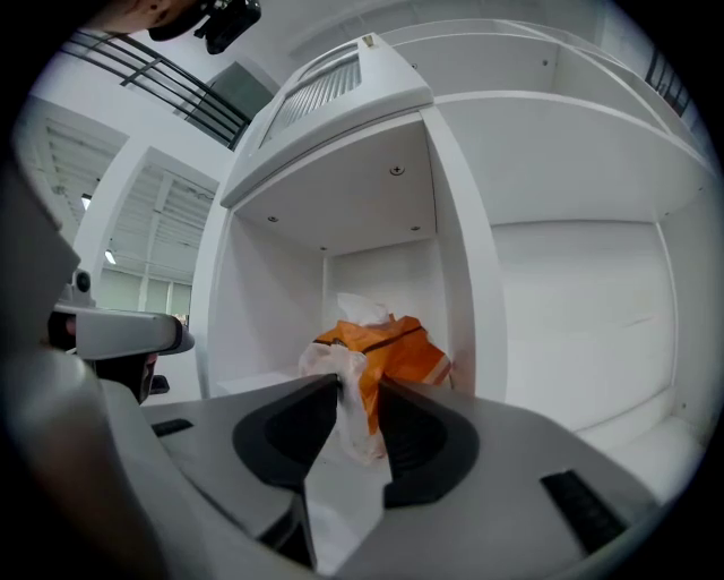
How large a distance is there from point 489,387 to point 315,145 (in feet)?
0.746

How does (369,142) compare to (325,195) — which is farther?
(325,195)

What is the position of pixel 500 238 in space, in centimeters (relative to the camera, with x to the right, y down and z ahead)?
(26.2, -9.5, 26.7)

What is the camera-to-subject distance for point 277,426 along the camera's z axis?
4.9cm

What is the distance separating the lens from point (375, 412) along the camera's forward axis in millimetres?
94

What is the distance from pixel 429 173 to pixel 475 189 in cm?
10.4

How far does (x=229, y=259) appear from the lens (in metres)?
0.190

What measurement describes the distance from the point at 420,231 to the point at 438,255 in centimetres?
5.6

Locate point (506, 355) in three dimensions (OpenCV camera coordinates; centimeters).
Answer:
(6.5, 3.0, 6.1)

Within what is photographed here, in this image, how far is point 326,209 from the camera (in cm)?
21.5

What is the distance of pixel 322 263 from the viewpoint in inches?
14.87

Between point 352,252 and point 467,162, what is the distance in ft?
0.856

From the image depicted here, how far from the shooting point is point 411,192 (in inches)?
7.30

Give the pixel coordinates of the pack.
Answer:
[393, 344]

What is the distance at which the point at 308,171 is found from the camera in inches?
5.97

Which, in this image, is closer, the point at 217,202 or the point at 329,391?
the point at 329,391

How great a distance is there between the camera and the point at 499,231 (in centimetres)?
26.9

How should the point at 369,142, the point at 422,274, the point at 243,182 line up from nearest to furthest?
the point at 369,142, the point at 243,182, the point at 422,274
